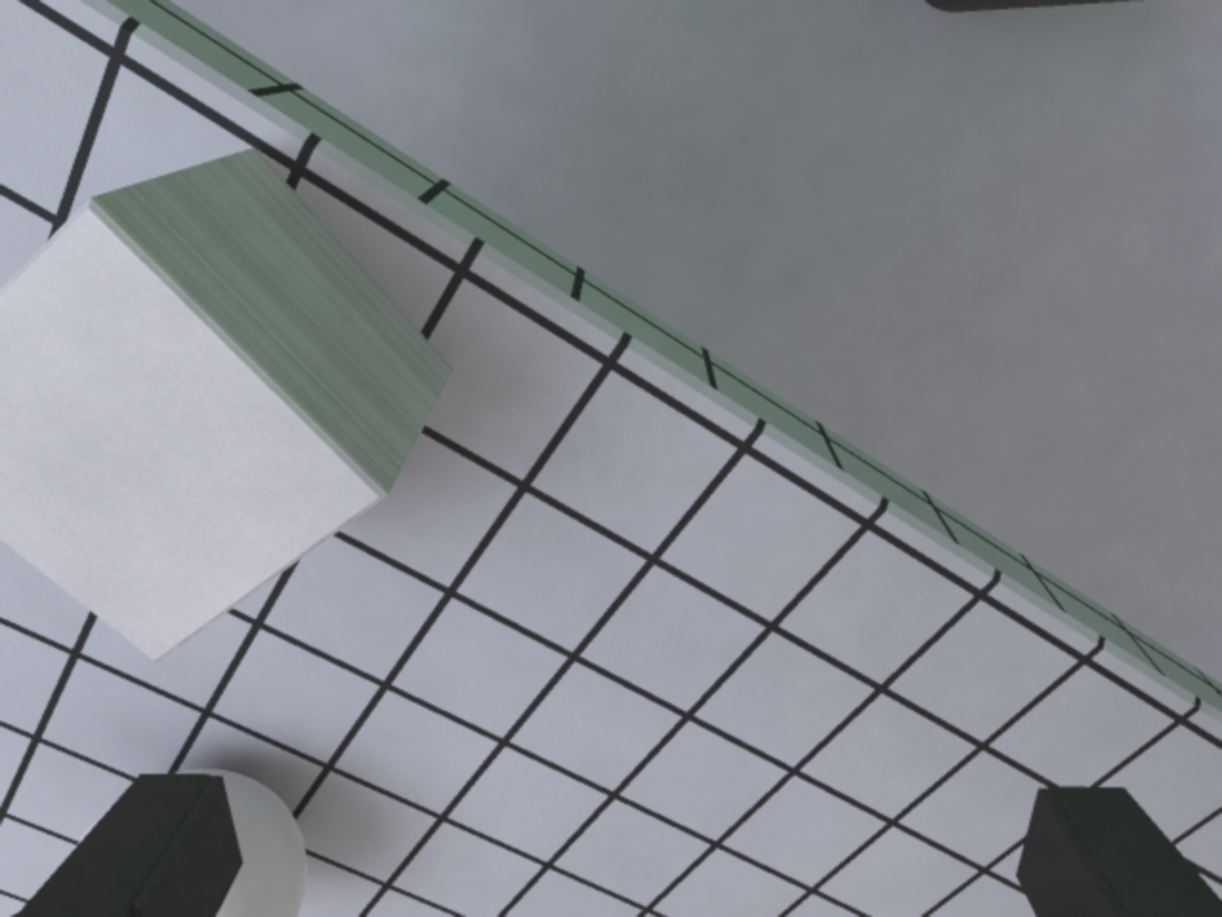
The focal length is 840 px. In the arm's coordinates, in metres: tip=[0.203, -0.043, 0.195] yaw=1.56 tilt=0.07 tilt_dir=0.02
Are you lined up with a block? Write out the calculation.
Block: at (197, 396)
Going straight down, the gripper lands at: (627, 448)
Error right in the picture ≈ -0.062 m
Error up in the picture ≈ 0.035 m
Picture right, in the arm's axes = (cos(yaw), sin(yaw)) = (cos(1.56), sin(1.56)) = (0.011, 1.000)
Picture up, in the arm's axes = (-sin(yaw), cos(yaw)) = (-1.000, 0.011)
Move = error right · picture right + error up · picture up = -0.062 · (0.011, 1.000) + 0.035 · (-1.000, 0.011) = (-0.036, -0.062) m
Goal = tip + move = (0.203, -0.043) + (-0.036, -0.062) = (0.167, -0.105) m
Length of the move = √((-0.036)² + (-0.062)²) = 0.072 m
Lined up (within 0.02 m)? 0.072 ≥ 0.02, so no
